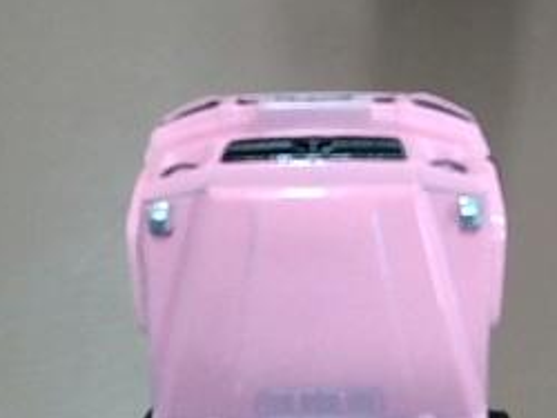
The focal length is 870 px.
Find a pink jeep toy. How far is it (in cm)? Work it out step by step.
Position in the image: (317, 236)
Opposite edges: (152, 345), (488, 330)
Size in pixels = sqrt((488 - 152)**2 + (345 - 330)**2) = 336 px
Actual size ~ 4.7 cm
Depth = focal length * actual size / size in pixels = 870 * 4.7 / 336 = 12.2 cm
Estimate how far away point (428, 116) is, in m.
0.143
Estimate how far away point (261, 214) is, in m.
0.115
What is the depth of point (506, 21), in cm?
34.4
